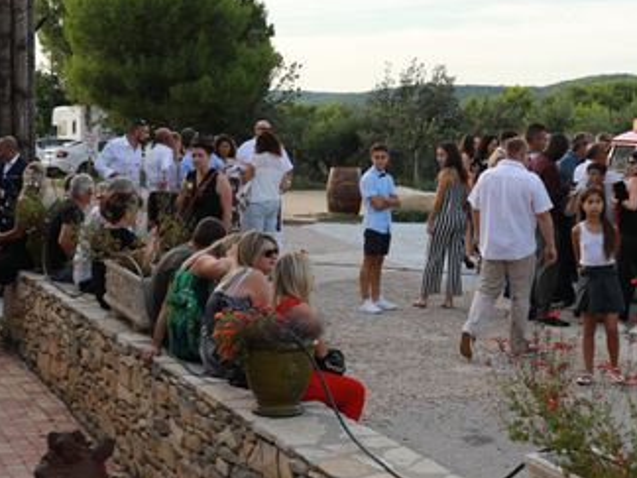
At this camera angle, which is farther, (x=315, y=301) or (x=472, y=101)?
(x=472, y=101)

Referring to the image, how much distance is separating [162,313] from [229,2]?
3873cm

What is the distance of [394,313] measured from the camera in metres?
14.3

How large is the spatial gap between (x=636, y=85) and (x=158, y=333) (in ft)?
215

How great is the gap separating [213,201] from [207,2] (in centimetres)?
3329

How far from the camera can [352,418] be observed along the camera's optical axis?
7.99 meters

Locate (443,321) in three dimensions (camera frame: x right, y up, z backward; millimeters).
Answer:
(1234, -816, -13878)

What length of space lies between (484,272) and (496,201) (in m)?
0.59

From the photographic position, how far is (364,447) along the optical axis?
6537 mm

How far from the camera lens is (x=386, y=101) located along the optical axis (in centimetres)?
3674

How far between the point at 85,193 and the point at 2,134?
20.1 feet

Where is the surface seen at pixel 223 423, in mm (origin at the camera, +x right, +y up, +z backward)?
(-520, -1007, -7673)

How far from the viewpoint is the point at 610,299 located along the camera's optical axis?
1088 cm

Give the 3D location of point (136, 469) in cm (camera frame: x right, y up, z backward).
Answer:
(-122, -155, -947)

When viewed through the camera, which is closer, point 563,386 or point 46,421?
point 563,386

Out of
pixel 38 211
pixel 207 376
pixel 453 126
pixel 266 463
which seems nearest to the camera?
pixel 266 463

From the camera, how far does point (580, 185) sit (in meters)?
13.9

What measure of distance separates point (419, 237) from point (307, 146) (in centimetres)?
1979

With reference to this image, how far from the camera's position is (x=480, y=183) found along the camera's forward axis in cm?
1161

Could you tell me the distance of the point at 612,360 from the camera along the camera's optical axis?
10893 millimetres

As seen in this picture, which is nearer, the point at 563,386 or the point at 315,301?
the point at 563,386

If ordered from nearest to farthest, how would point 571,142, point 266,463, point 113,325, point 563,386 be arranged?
point 563,386
point 266,463
point 113,325
point 571,142

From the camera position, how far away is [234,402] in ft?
25.2
